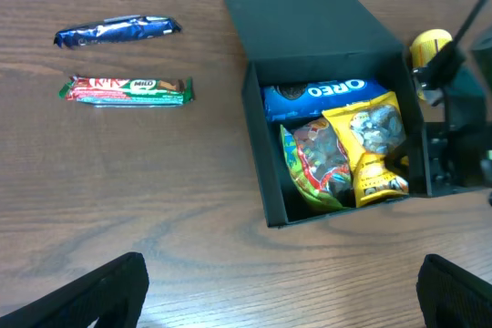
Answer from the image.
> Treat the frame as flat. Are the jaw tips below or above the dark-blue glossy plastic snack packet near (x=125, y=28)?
below
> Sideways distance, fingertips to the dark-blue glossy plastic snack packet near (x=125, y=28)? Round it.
left 19 cm
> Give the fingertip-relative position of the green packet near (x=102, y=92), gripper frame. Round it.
left 20 cm, up 0 cm, forward 26 cm
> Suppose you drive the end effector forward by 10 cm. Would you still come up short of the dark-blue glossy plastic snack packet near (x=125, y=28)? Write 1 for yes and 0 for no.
1
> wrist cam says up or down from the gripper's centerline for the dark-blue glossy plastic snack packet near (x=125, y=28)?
up
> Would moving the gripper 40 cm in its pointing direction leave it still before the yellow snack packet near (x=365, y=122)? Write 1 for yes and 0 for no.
0
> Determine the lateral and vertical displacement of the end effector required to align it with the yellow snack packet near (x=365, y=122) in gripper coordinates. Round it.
right 10 cm, down 4 cm
